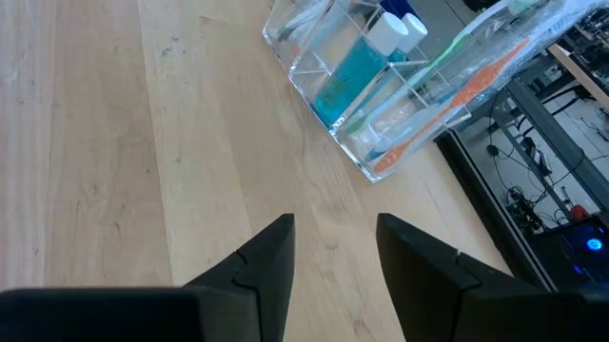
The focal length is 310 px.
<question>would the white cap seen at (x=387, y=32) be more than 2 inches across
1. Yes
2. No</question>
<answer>2</answer>
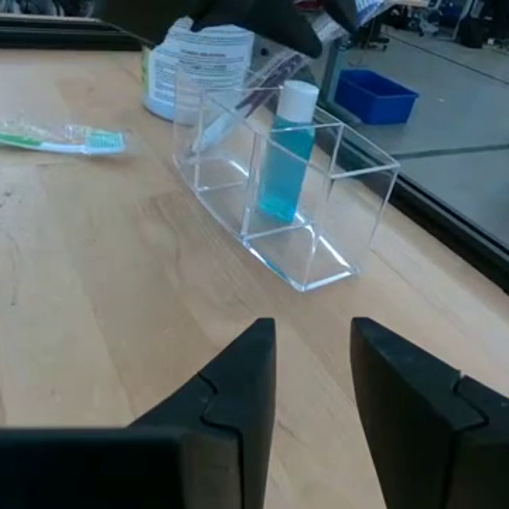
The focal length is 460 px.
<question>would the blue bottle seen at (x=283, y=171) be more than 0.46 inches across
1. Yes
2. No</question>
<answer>1</answer>
